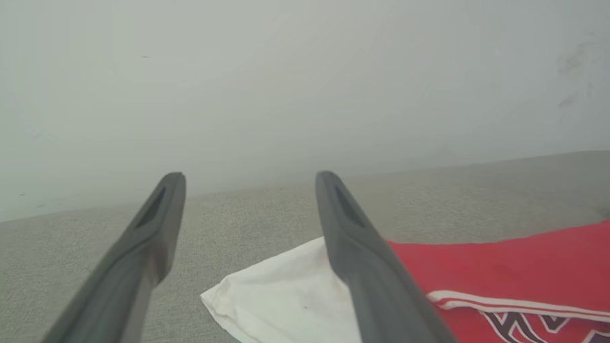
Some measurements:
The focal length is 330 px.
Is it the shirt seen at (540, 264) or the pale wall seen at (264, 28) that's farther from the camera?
For the shirt seen at (540, 264) versus the pale wall seen at (264, 28), the deeper object is the pale wall.

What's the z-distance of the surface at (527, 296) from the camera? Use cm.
The surface at (527, 296) sits 26.5 centimetres from the camera.

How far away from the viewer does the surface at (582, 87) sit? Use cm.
The surface at (582, 87) sits 75.6 centimetres from the camera.

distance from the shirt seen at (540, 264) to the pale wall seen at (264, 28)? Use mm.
The straight-line distance between the shirt seen at (540, 264) and the pale wall seen at (264, 28) is 469 millimetres.

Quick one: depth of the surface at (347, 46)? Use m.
The depth of the surface at (347, 46) is 0.577 metres.

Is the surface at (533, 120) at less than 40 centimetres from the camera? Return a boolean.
False

